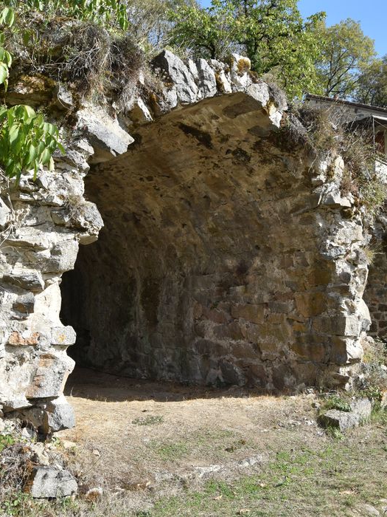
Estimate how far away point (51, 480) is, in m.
3.895
